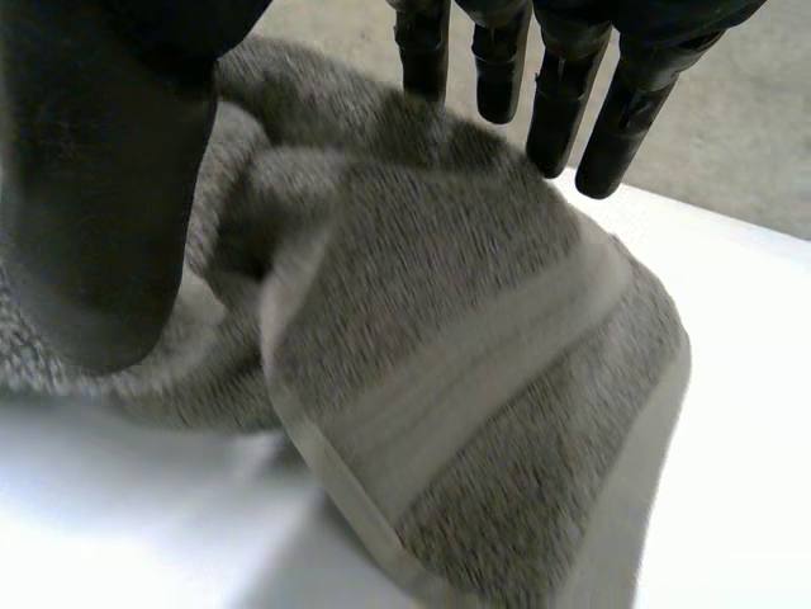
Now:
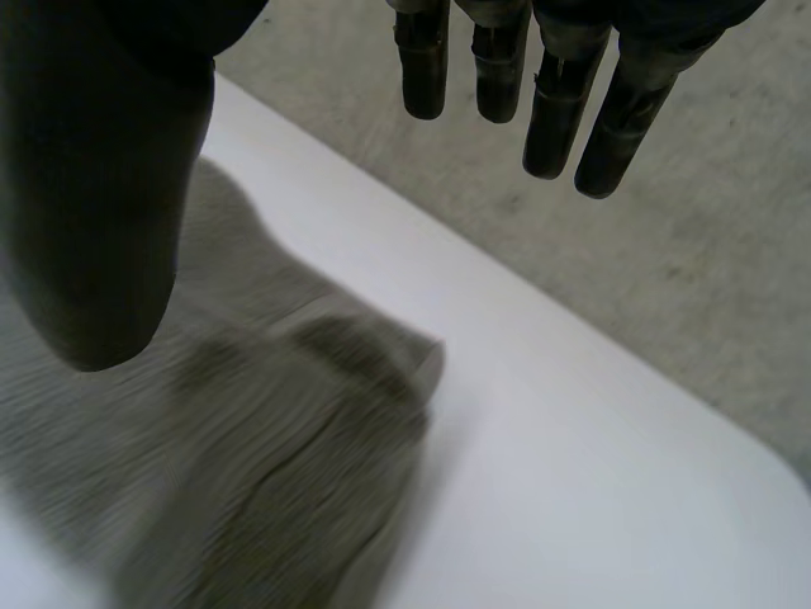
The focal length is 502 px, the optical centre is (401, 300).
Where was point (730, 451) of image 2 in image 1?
out of view
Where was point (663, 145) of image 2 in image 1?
[779, 26]
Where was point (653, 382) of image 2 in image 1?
out of view
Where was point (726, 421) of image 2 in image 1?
out of view
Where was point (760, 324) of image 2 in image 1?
out of view
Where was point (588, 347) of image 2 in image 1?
[745, 234]
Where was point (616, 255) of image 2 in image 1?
[749, 146]
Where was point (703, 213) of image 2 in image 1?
out of view
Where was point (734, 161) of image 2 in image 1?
out of view
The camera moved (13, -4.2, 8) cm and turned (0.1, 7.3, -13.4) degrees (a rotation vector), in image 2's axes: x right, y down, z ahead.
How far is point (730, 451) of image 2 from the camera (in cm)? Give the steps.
Same point in image 1: out of view, so can't triangulate
Depth by eye ~ 51.4 cm
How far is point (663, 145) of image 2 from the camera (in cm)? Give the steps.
Same point in image 1: (779, 26)
Lens distortion: small
Corrected for the turn = (779, 26) rotated by (-0.1, -7.3, 13.4) degrees = (734, 130)
Shift in x = 734 - 663 = 71 px
Pixels from centre = 734 - 401 = 333 px
Depth = (focal length * move right - pixels from centre * move ahead) / shift = (502 * 13 - 333 * 8) / 71 = (6526 - 2664) / 71 = 3862 / 71 = 54.4 cm
